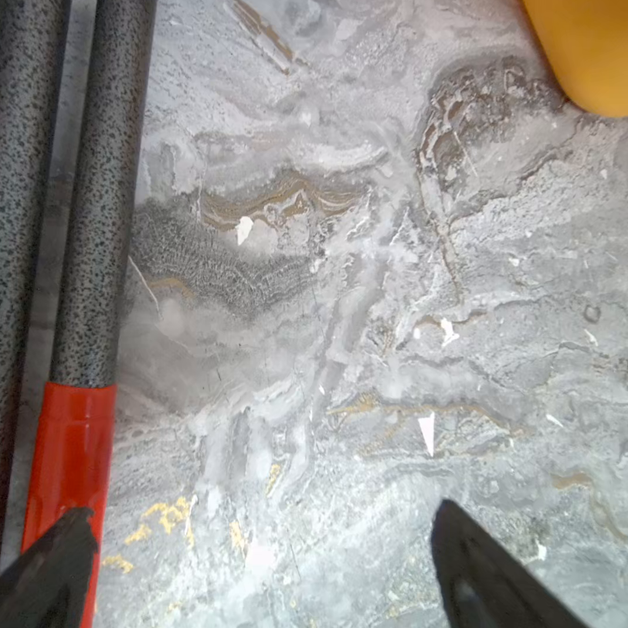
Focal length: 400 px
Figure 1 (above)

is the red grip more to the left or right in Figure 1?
left
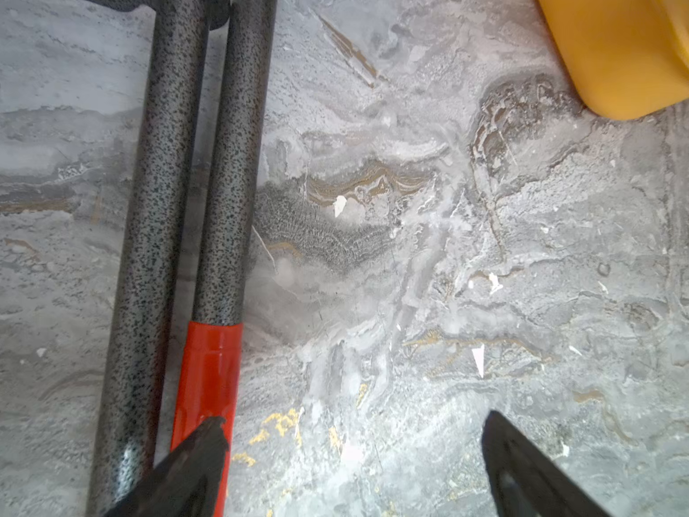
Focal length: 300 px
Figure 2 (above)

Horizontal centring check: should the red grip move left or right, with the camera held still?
right
